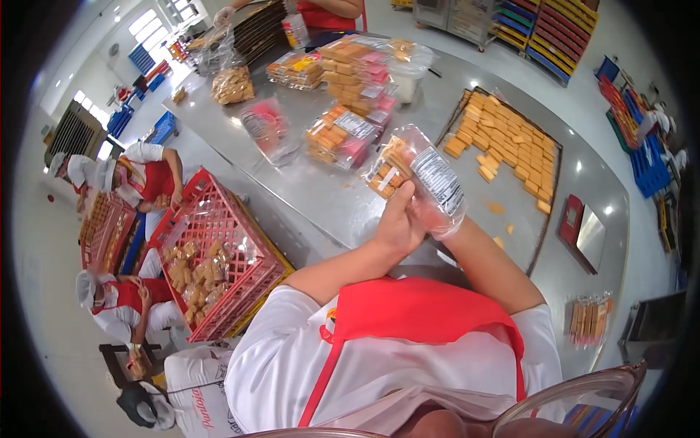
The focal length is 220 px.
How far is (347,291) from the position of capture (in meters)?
0.294

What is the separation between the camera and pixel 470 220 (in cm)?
27.8

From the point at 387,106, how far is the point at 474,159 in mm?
223

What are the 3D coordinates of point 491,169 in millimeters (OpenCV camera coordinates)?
(300, -112, 414)

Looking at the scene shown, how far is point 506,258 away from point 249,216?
1390 millimetres

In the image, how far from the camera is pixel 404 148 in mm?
263

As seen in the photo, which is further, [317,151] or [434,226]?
[317,151]

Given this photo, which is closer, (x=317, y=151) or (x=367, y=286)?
(x=367, y=286)

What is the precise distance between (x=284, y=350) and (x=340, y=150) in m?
0.395

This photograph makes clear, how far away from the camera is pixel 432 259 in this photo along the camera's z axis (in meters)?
0.426

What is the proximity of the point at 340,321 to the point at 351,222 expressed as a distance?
10.42 inches

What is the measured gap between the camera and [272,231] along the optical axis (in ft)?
5.079

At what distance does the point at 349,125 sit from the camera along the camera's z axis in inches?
17.17

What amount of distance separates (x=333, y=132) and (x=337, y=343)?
38.6 centimetres

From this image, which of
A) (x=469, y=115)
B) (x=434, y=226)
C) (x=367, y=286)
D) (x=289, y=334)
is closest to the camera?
(x=289, y=334)

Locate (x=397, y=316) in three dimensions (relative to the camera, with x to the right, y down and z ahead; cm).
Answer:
(4.9, 11.1, 23.9)

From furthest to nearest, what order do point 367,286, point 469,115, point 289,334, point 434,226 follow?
1. point 469,115
2. point 367,286
3. point 434,226
4. point 289,334

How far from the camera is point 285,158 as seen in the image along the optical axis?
54.2 cm

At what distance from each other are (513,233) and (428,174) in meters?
0.276

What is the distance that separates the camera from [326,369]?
17.9 centimetres

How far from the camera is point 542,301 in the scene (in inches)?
9.58

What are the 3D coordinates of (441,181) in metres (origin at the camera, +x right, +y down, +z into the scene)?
(0.103, -0.047, 0.249)
